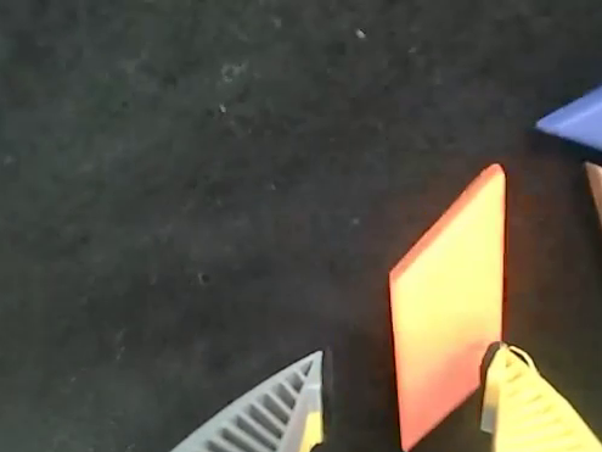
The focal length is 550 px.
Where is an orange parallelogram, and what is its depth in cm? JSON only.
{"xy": [448, 280], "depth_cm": 12.8}
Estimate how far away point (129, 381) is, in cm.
13.8
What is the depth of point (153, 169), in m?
0.12
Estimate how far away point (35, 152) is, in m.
0.12
